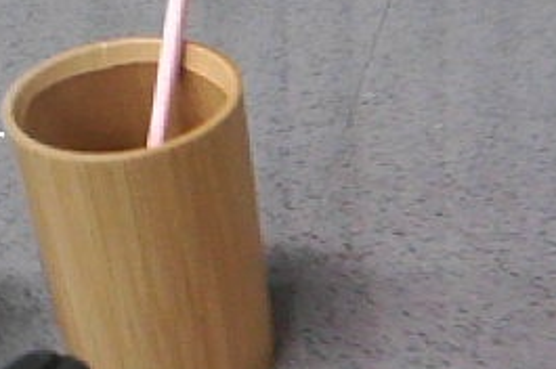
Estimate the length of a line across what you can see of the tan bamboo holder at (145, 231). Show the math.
Actual span ≈ 7.8 cm
Opposite edges: (42, 263), (257, 205)
Span in pixels = sqrt((257 - 42)^2 + (263 - 205)^2) = 223 px
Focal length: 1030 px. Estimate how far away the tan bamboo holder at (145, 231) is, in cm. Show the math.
Depth = focal length * actual span / span in pixels = 1030 * 7.8 / 223 = 36.0 cm
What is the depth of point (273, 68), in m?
0.640
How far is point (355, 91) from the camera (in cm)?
61.4
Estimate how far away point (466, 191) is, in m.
0.527
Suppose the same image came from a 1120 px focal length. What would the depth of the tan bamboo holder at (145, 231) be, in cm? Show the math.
Depth = focal length * actual span / span in pixels = 1120 * 7.8 / 223 = 39.2 cm
